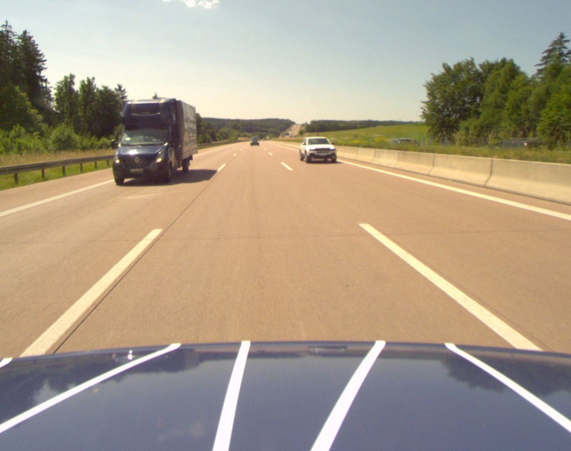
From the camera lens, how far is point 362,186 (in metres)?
13.3

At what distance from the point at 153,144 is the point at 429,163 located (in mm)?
10345

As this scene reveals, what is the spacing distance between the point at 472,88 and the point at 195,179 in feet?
249

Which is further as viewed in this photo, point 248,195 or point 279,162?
point 279,162

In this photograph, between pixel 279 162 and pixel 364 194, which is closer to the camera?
pixel 364 194

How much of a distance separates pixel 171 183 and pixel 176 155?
1590 millimetres

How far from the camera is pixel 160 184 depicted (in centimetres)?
1454

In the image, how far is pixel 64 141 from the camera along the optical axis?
1994 inches

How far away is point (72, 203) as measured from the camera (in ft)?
34.2

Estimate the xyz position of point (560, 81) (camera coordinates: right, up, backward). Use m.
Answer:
(35.87, 19.20, -53.61)

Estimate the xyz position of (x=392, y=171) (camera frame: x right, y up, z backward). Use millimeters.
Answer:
(4603, 2480, -18073)

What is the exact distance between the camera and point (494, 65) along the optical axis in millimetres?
77540

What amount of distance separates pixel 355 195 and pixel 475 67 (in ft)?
268

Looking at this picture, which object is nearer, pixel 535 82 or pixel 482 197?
pixel 482 197

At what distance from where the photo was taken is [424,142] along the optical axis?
18.2m

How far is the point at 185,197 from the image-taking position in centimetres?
1139

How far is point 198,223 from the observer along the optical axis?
25.9 feet

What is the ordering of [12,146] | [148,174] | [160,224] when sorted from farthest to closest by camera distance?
[12,146], [148,174], [160,224]

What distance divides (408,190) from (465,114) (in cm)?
7475

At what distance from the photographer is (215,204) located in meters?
10.0

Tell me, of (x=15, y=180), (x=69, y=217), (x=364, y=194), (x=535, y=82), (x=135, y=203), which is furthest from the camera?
(x=535, y=82)

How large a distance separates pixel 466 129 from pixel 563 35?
87.3 ft

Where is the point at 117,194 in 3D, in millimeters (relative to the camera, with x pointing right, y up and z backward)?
(-5357, 972, -12081)
